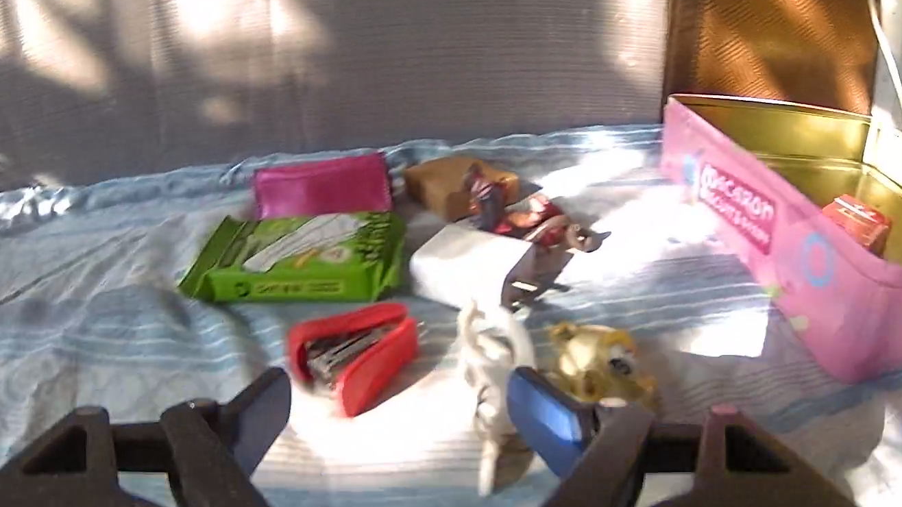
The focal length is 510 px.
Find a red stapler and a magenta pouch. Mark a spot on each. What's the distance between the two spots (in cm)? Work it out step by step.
Red stapler: pixel (354, 355), depth ≈ 21.6 cm
Magenta pouch: pixel (351, 181), depth ≈ 35.4 cm
Offset in the image plane ≈ 9.7 cm
Depth offset = 35.4 - 21.6 = 13.8 cm
Distance = √(offset in the image plane² + depth offset²) = √(9.7² + 13.8²) = 16.9 cm
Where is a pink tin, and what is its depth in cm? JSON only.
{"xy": [785, 144], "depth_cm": 41.6}
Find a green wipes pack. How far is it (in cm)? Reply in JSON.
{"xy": [327, 255], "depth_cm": 28.2}
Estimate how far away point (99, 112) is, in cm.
41.1
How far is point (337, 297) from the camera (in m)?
0.280
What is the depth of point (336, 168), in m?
0.354
